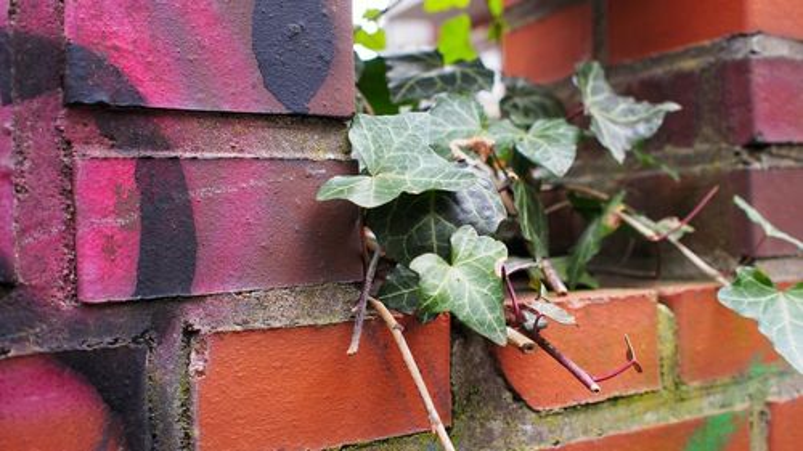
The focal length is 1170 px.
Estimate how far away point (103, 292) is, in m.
0.450
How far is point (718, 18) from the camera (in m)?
0.661
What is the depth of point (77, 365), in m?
0.447
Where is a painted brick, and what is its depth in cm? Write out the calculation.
Position in the image: (207, 227)
Endpoints: (79, 227), (355, 227)
Size in pixels = 355 - 79 = 276 px
Actual size: about 11.1 cm
Depth = focal length * actual size / size in pixels = 1170 * 11.1 / 276 = 47.1 cm
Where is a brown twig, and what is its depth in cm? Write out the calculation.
Position in the image: (415, 373)
Endpoints: (371, 297), (450, 450)
Size in pixels = sqrt((450 - 371)^2 + (450 - 297)^2) = 172 px
Actual size: about 7.1 cm
Depth = focal length * actual size / size in pixels = 1170 * 7.1 / 172 = 48.3 cm
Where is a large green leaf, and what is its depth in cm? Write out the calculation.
Position in the image: (394, 162)
Endpoints: (322, 186), (469, 170)
Size in pixels = sqrt((469 - 322)^2 + (186 - 170)^2) = 148 px
Actual size: about 6.4 cm
Depth = focal length * actual size / size in pixels = 1170 * 6.4 / 148 = 50.6 cm
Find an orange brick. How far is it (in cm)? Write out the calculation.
Position in the image: (318, 387)
Endpoints: (199, 400), (447, 371)
Size in pixels = sqrt((447 - 199)^2 + (400 - 371)^2) = 250 px
Actual size: about 10.4 cm
Depth = focal length * actual size / size in pixels = 1170 * 10.4 / 250 = 48.7 cm
